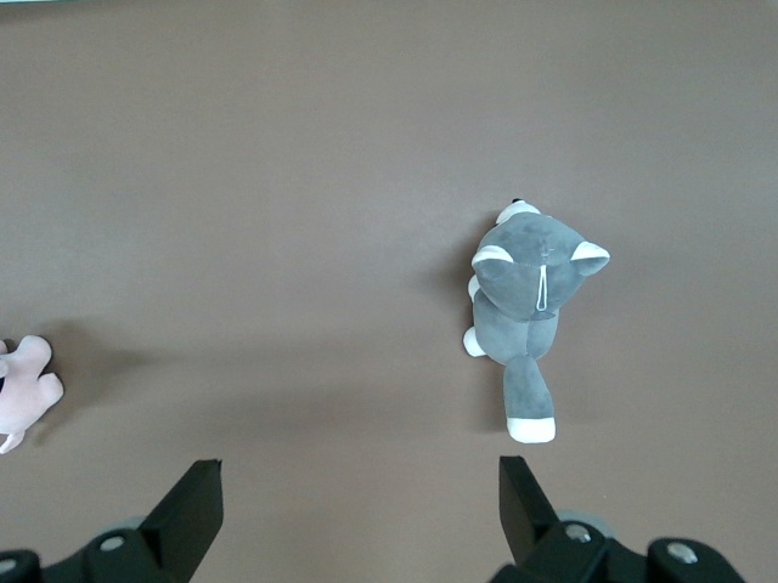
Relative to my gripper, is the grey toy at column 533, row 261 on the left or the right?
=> Right.
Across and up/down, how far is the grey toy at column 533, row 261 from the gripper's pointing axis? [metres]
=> Right: 0.154 metres, then up: 0.055 metres.
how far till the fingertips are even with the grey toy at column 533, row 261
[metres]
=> Around 0.312 metres.
